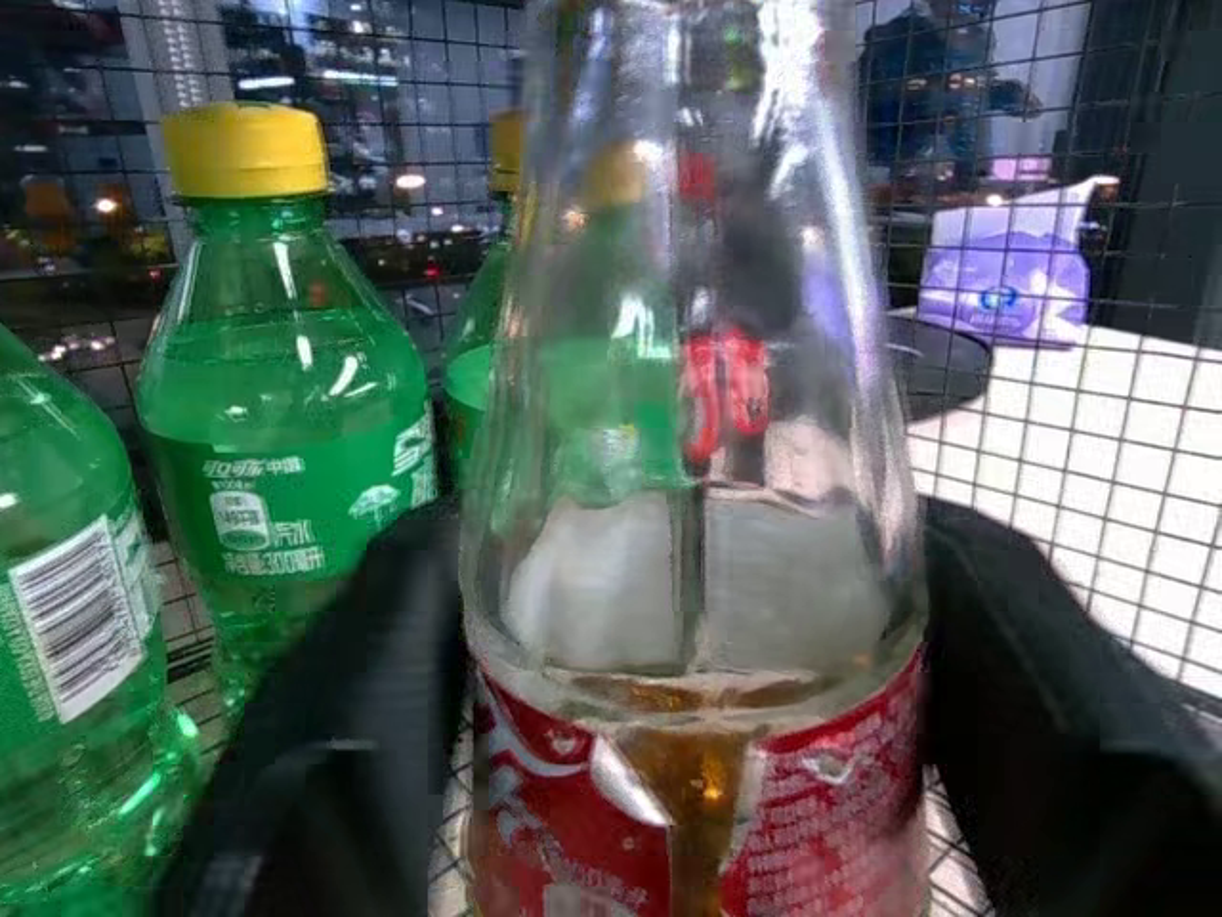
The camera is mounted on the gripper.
how wide would u say the cap seen at column 226, row 148 is
In inches, please. Digits only.
=> 0.7
What's the span of the cap seen at column 226, row 148 along its longest direction? In inches, please. Digits only.
=> 1.1
